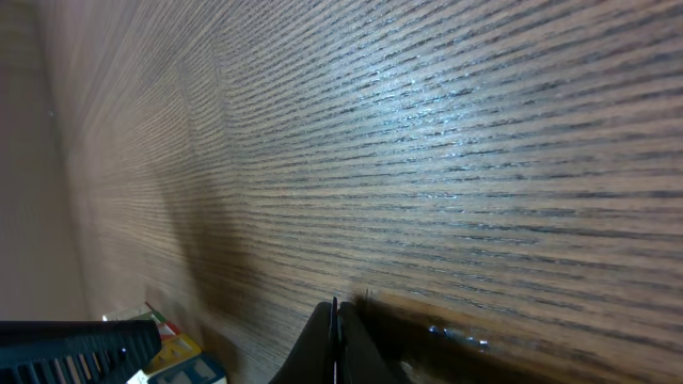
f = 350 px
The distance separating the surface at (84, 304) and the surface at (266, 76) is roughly 740 millimeters.
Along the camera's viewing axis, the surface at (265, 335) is 137 millimeters out.
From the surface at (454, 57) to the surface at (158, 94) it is 170 millimeters.
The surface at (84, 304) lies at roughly 642 millimeters from the camera.
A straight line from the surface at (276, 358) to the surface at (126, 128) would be 201 millimeters long.
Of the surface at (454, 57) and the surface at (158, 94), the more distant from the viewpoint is the surface at (158, 94).
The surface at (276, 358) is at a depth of 132 millimeters.
